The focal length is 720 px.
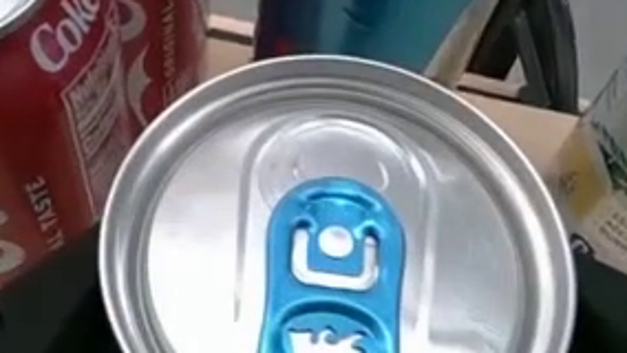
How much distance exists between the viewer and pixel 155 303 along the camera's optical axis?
7.7cm

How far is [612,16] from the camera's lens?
1.56 m

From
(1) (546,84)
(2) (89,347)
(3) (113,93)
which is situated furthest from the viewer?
(1) (546,84)

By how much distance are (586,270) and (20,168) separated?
89 millimetres

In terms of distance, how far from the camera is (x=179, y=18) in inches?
7.47

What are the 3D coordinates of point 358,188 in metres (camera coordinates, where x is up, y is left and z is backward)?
(-0.001, -0.005, -0.085)

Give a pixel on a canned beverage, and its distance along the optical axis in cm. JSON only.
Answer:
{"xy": [336, 272], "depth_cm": 8.1}

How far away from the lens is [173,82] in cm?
21.0

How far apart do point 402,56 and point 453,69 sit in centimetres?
1.9

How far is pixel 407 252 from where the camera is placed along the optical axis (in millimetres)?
84

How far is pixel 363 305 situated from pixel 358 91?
29mm

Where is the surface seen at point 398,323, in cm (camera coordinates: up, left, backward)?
(-1.5, -0.9, -7.9)

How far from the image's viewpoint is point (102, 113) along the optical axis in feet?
0.43

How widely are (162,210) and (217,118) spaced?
0.01 meters

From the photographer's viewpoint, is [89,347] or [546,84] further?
[546,84]

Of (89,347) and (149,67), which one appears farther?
(149,67)

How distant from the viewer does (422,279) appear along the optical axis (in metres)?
0.08

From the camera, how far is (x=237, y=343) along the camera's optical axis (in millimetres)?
77
